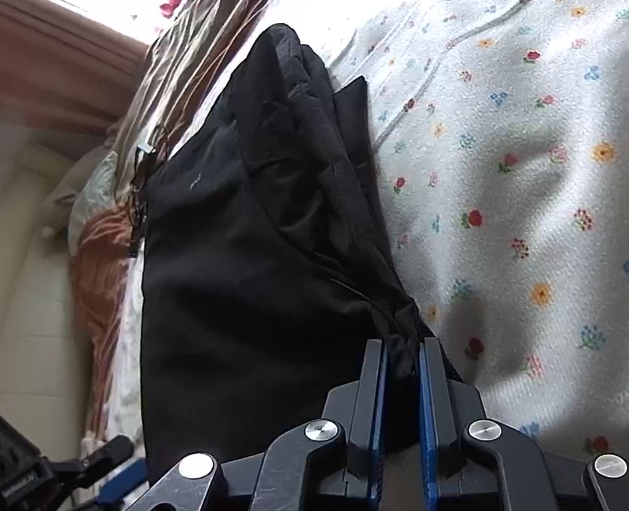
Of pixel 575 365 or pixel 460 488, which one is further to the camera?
pixel 575 365

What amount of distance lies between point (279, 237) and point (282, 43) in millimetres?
191

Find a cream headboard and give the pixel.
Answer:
[2,289]

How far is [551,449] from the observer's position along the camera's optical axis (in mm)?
91

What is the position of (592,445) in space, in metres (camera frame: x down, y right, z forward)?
(0.053, 0.072, 0.083)

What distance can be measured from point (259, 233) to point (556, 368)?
13.3 centimetres

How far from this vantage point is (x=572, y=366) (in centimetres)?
9.2

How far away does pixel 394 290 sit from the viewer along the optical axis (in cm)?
13.9

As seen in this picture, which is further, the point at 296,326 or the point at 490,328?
the point at 296,326

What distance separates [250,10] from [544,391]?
90.9 centimetres

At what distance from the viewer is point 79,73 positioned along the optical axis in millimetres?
1428

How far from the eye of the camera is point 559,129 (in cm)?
11.1

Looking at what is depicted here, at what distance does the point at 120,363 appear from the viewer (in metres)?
0.69

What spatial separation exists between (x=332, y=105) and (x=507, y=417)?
18.8 cm

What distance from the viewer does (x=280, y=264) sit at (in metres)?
0.17

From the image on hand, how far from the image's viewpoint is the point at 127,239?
41.75 inches

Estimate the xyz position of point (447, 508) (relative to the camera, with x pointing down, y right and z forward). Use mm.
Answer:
(45, 21, 60)

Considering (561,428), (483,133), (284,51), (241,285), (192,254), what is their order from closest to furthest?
(561,428)
(483,133)
(241,285)
(192,254)
(284,51)
